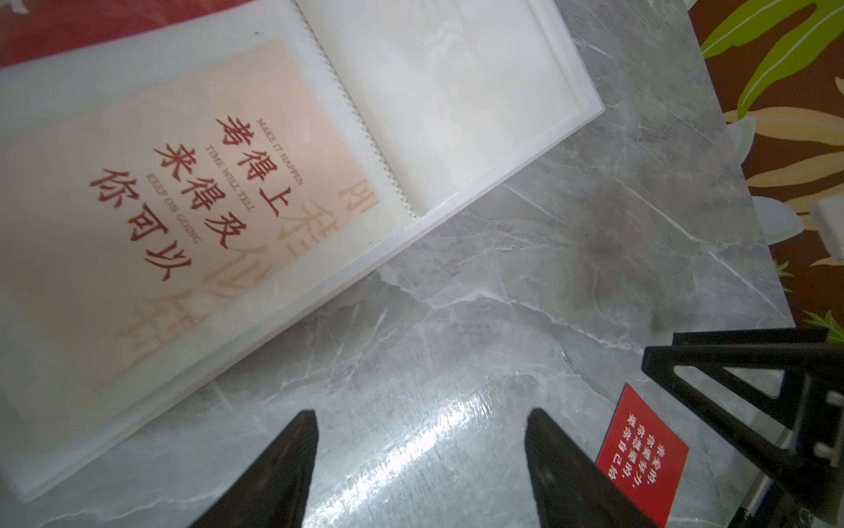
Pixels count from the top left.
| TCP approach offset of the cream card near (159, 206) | 6.5cm. |
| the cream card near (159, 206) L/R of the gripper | Left. |
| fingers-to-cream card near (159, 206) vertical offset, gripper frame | Up: 4.9cm. |
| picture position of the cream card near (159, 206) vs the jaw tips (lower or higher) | Higher. |
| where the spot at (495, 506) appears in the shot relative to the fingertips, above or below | Below. |
